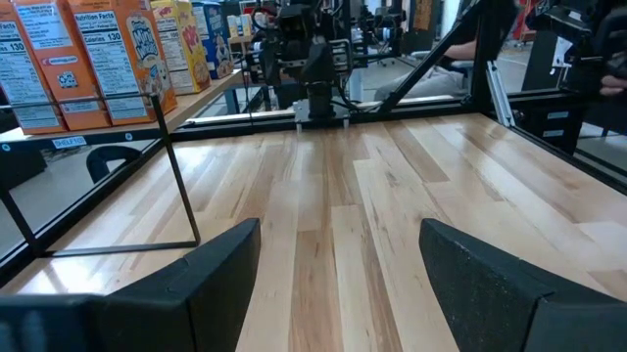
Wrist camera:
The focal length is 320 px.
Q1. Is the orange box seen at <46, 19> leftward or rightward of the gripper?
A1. Left, that's it.

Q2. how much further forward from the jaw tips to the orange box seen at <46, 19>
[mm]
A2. It's 212 mm.

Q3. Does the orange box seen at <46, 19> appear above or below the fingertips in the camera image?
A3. The orange box seen at <46, 19> appears above the fingertips in the camera image.

